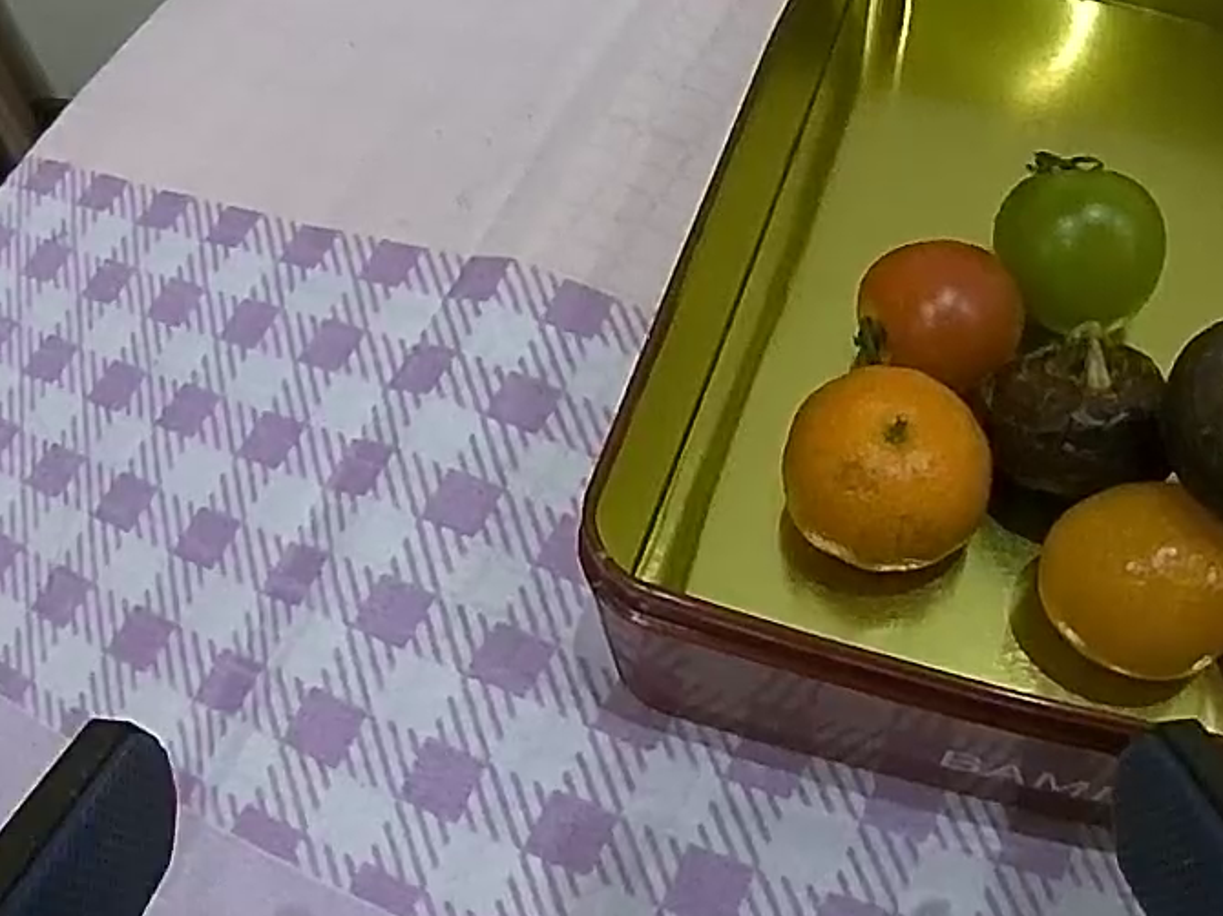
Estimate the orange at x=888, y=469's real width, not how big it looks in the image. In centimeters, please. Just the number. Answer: 3.7
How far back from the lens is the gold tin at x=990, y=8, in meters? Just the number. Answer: 0.302
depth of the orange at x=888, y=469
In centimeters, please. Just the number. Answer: 19.2
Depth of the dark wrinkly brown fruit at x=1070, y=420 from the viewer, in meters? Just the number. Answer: 0.194
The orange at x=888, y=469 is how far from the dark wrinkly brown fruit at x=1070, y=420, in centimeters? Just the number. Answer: 3.6
